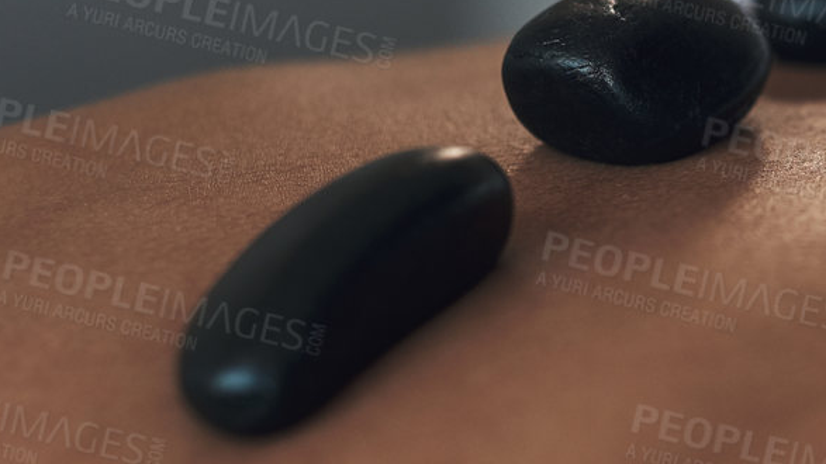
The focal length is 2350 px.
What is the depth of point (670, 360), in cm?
39.8
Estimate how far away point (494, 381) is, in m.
0.400
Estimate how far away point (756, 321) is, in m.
0.408
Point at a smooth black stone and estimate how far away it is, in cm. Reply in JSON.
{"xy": [342, 286], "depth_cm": 40.6}
